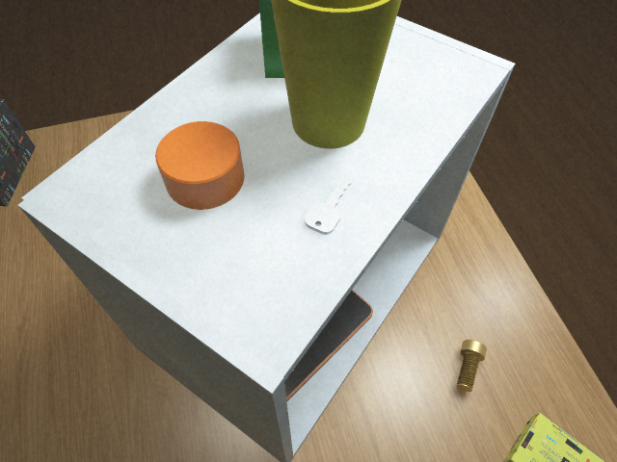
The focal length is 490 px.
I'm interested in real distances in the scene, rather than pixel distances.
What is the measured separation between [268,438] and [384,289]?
0.740ft

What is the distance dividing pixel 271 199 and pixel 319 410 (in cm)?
26.1

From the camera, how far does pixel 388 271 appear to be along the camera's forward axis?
570mm

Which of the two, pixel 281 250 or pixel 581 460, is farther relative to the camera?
pixel 581 460

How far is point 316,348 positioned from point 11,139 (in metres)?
0.472

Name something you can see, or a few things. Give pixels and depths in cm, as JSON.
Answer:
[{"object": "key", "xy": [327, 211], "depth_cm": 30.9}, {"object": "cylinder", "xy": [201, 165], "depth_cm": 29.6}, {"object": "bolt", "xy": [470, 363], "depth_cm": 50.3}]

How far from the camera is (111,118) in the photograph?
0.717 m

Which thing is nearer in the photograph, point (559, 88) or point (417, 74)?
point (417, 74)

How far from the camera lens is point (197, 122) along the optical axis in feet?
1.035

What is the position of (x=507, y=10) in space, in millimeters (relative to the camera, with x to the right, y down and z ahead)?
(857, -953, 2124)

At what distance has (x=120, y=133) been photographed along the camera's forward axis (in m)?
0.348

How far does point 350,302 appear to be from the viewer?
0.539 meters

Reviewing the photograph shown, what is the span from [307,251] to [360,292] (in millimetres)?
272

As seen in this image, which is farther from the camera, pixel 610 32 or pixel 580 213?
pixel 610 32

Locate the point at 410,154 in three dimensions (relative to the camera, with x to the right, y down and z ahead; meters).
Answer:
(0.070, -0.053, 0.339)

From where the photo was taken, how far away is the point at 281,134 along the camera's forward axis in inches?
13.73

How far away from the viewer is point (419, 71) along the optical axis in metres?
0.387

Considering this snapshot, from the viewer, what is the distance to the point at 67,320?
0.545 meters
